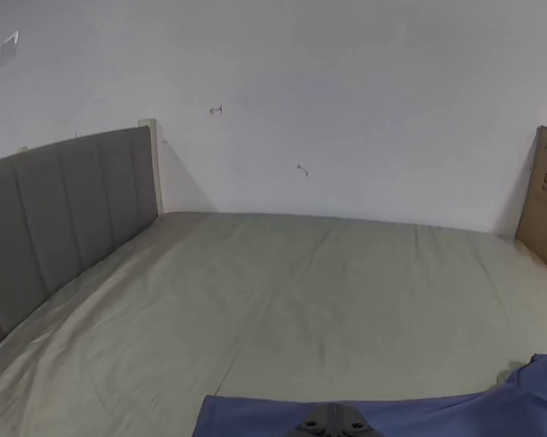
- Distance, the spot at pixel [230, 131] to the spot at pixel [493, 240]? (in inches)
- It's about 42.5 in.
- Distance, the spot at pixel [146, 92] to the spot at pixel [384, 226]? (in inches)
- It's about 42.3 in.
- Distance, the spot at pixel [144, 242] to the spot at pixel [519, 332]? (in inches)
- It's about 41.4 in.
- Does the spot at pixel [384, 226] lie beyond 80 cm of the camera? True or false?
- True.
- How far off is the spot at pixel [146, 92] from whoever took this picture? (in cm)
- Roughly 112.7 cm.
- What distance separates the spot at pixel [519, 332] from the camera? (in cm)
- About 43.2 cm from the camera.
